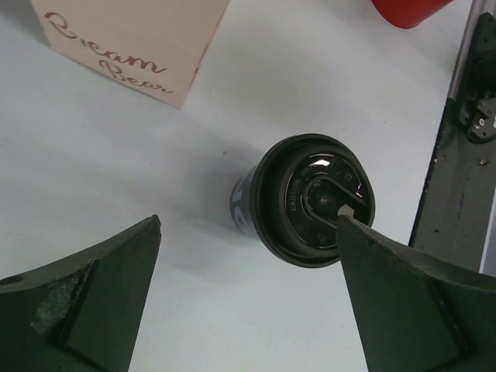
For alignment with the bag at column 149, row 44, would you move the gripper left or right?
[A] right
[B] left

B

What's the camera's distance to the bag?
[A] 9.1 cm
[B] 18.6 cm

B

